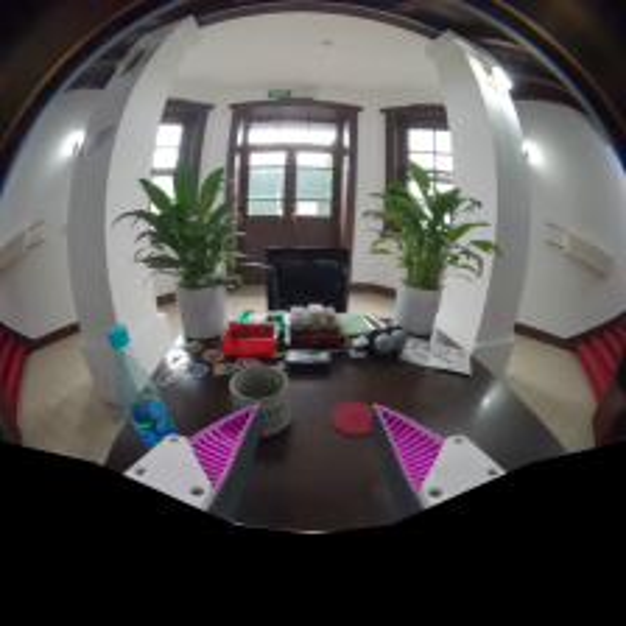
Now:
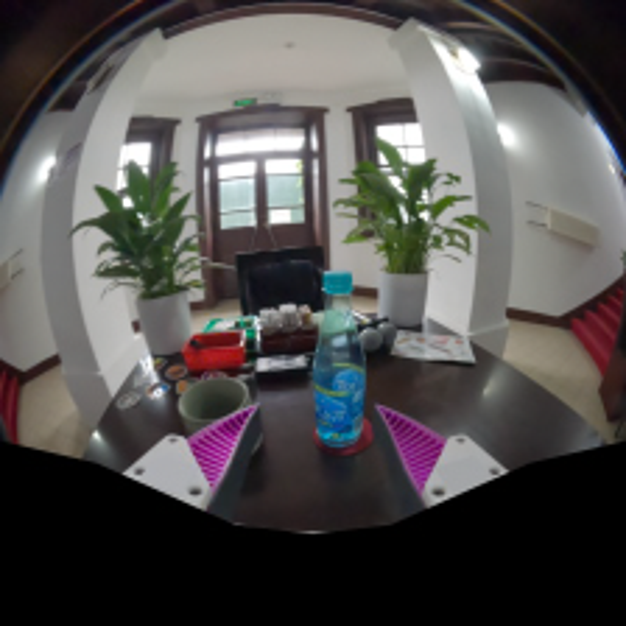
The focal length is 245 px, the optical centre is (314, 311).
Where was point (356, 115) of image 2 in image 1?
[389, 117]
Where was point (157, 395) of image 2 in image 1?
[196, 375]
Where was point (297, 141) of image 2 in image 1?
[329, 136]
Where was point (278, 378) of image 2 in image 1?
[304, 369]
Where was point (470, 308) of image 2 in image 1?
[479, 322]
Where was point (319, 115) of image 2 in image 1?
[353, 113]
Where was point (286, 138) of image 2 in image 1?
[318, 132]
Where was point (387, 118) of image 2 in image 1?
[419, 123]
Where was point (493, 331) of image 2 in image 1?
[499, 345]
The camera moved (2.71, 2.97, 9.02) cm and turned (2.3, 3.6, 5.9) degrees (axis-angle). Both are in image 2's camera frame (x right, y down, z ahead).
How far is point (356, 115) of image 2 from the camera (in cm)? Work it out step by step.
Match in image 1: (389, 117)
Lens distortion: too large to triangulate
Depth ~ 269.2 cm
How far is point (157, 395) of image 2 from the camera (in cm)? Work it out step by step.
Match in image 1: (196, 375)
Lens distortion: too large to triangulate
Depth ~ 39.7 cm
